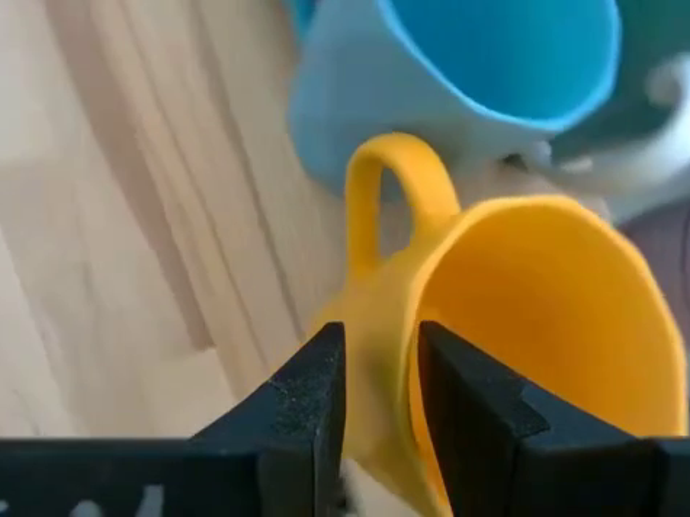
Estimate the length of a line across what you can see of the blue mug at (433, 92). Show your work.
Real size ≈ 11.6 cm
Edge pixels: (292, 92), (609, 92)
Size in pixels = 609 - 292 = 317 px
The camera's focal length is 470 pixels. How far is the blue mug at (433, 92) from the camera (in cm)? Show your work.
Distance from the camera = focal length * real size / size in pixels = 470 * 11.6 / 317 = 17.2 cm
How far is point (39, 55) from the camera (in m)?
0.31
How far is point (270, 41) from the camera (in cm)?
37.4
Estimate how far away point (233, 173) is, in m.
0.34
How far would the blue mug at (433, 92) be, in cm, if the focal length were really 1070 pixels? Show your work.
Distance from the camera = focal length * real size / size in pixels = 1070 * 11.6 / 317 = 39.2 cm
